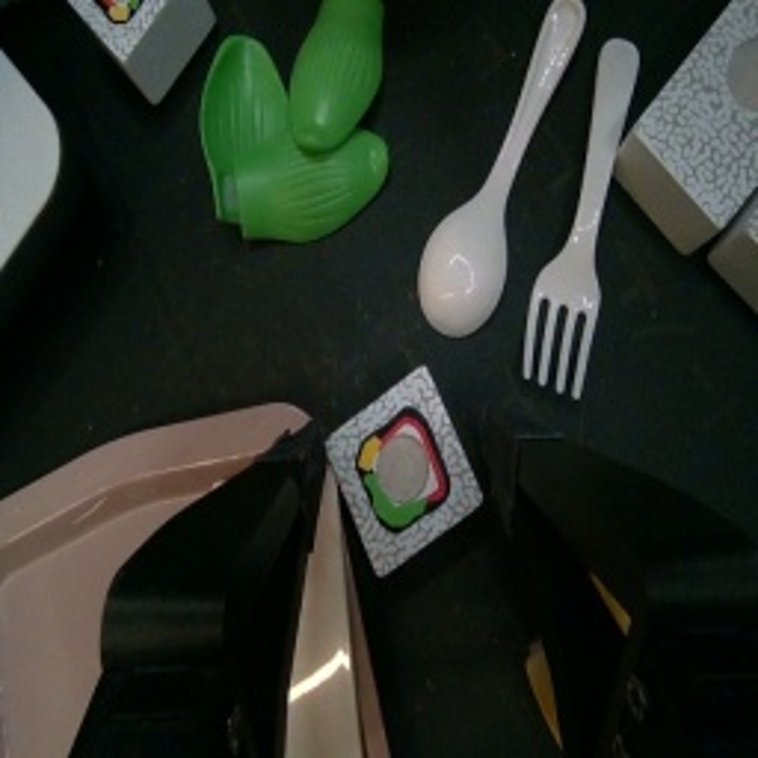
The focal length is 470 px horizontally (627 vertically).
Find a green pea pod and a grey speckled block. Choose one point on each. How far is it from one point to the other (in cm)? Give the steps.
Green pea pod: pixel (297, 134), depth ≈ 16.7 cm
Grey speckled block: pixel (706, 149), depth ≈ 14.1 cm
Gap in the image plane ≈ 13.0 cm
Depth gap = 16.7 - 14.1 = 2.6 cm
Straight-line distance = sqrt(gap in the image plane^2 + depth gap^2) = sqrt(13.0^2 + 2.6^2) = 13.3 cm
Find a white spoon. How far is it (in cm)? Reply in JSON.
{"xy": [490, 208], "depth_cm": 16.1}
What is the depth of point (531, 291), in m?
0.16
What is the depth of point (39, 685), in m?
0.16
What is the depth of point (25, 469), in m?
0.18
